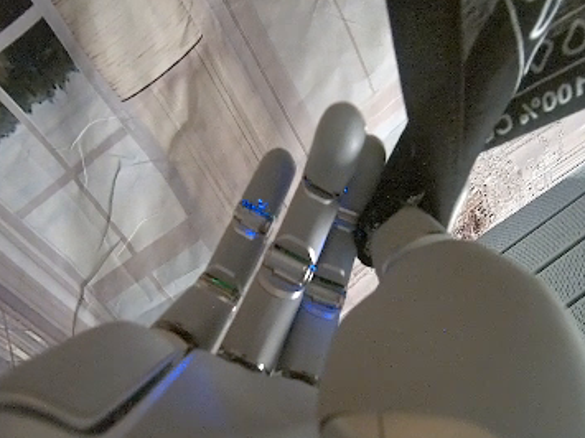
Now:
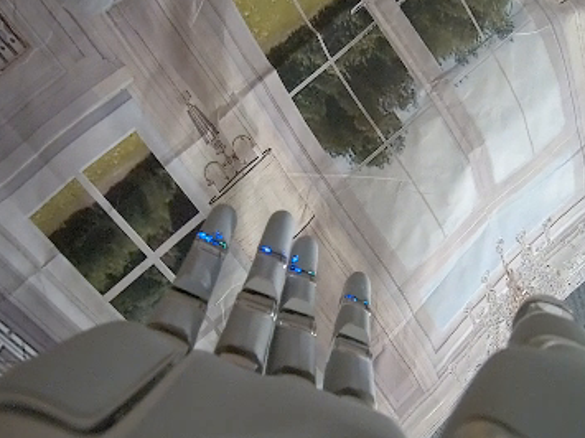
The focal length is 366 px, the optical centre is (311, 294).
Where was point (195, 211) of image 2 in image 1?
[29, 3]
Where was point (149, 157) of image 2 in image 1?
out of view
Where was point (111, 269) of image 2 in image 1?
out of view
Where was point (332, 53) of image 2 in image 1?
out of view
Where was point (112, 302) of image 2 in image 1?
out of view
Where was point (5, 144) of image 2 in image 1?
out of view
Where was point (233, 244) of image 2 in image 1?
[85, 60]
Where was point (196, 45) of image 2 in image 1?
out of view
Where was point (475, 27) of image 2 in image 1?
out of view
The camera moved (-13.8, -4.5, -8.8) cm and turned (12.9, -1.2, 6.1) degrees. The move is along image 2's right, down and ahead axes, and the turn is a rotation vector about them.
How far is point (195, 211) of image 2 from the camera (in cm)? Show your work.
Same point in image 1: (29, 3)
Lens distortion: small, but non-square pixels can throw off triangulation
Estimated depth ≈ 51.1 cm
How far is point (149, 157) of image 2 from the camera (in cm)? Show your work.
Same point in image 1: out of view, so can't triangulate
Estimated depth ≈ 48.0 cm
